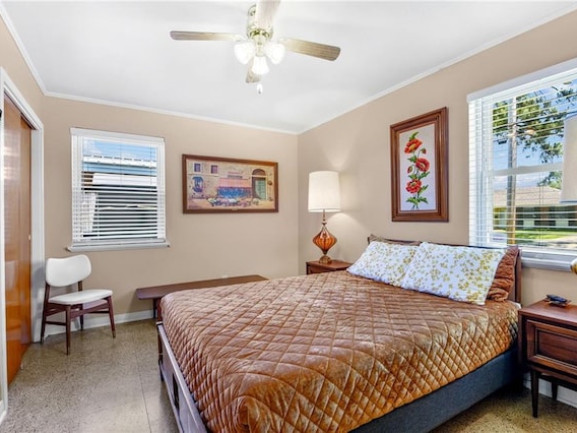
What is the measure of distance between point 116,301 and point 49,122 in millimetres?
2066

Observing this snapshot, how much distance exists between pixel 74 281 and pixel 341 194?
10.3 feet

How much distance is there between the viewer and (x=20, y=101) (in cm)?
240

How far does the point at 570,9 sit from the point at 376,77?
1406mm

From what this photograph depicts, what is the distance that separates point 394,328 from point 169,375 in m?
1.38

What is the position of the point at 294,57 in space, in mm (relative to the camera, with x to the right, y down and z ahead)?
(47, -1352, 2650)

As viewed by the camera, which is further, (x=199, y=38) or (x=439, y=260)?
(x=439, y=260)

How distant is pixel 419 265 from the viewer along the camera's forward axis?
8.17 ft

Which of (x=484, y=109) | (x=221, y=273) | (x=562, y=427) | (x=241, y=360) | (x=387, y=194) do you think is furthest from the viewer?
(x=221, y=273)

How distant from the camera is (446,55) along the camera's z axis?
264 centimetres

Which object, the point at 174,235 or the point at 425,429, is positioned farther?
the point at 174,235

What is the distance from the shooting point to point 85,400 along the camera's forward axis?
2095 millimetres

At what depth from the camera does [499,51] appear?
2.42 meters

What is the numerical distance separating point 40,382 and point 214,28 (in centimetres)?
290

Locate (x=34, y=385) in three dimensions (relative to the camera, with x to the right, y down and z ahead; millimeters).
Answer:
(-1862, 1237, 2277)

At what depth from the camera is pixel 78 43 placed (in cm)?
239

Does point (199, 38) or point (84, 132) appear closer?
point (199, 38)

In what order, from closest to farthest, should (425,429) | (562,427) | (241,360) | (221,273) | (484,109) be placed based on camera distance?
(241,360), (425,429), (562,427), (484,109), (221,273)

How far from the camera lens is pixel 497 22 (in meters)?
2.20

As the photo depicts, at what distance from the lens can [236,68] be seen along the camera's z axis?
9.26 ft

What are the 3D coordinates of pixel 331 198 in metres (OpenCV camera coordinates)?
(0.52, -0.22, 3.78)

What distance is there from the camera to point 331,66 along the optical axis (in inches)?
111

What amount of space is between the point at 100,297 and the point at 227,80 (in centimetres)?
247
